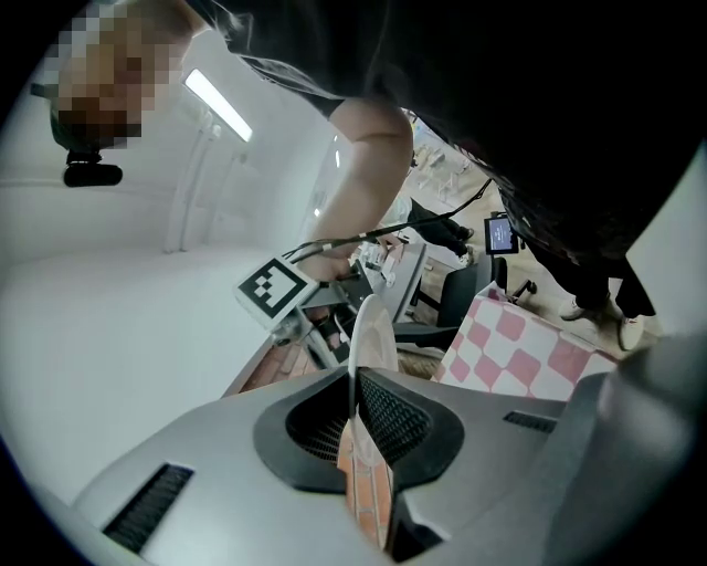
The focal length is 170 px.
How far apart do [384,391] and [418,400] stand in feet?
0.065

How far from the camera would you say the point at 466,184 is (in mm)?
1918

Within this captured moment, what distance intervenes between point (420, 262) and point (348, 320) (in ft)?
3.299

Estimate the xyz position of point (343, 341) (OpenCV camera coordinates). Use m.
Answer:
(-0.008, 0.060, 0.174)

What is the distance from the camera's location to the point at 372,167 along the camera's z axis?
8.41 inches

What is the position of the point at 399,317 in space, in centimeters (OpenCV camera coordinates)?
(34.6, 23.7, 115.8)

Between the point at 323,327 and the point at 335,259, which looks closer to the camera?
the point at 323,327

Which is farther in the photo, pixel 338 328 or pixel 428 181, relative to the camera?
pixel 428 181

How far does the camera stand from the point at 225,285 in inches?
38.61

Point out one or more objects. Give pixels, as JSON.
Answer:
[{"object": "plate", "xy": [370, 328]}]

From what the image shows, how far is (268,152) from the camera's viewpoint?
212.1cm

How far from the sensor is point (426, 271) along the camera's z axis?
2.265 metres

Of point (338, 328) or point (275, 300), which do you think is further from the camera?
point (338, 328)

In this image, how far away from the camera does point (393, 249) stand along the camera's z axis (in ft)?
5.451

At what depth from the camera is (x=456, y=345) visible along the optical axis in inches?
20.23

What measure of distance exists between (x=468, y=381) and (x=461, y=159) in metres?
3.078

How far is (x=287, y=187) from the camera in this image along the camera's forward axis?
251.9 cm

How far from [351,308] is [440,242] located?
5.310 ft
